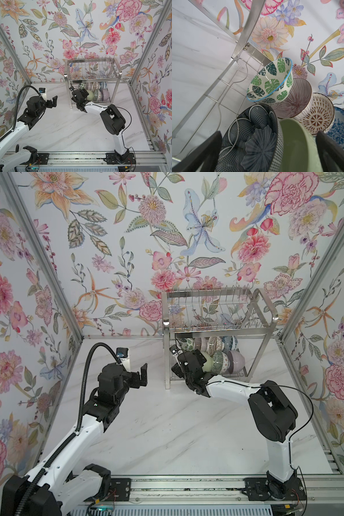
Question: What translation, sideways and vertical only, points the jaws at the navy bowl located at (253, 137)?
a) 26 mm to the left / 79 mm up
b) 26 mm to the left / 79 mm down
c) 26 mm to the right / 79 mm down
d) 26 mm to the right / 79 mm up
Answer: b

Question: I need to line up with the purple-lined bowl located at (296, 101). How far sideways?
a) 81 mm to the right
b) 81 mm to the left
Answer: a

Question: How far would the fingers have to move in a straight line to touch the green leaf bowl located at (271, 80)?
a) 184 mm
b) 842 mm
c) 394 mm
Answer: a

